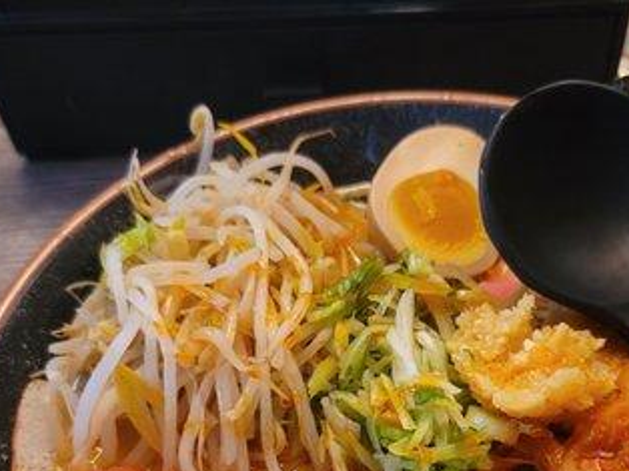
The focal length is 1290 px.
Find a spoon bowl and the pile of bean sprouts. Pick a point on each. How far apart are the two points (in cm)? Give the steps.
Spoon bowl: pixel (587, 195), depth ≈ 31.6 cm
Pile of bean sprouts: pixel (209, 321), depth ≈ 30.4 cm
Offset across the image ≈ 9.6 cm
Depth offset = 31.6 − 30.4 = 1.2 cm
Straight-line distance = √(offset across the image² + depth offset²) = √(9.6² + 1.2²) = 9.7 cm
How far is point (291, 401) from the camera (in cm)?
30.4
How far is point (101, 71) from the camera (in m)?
0.390
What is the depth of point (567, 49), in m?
0.389
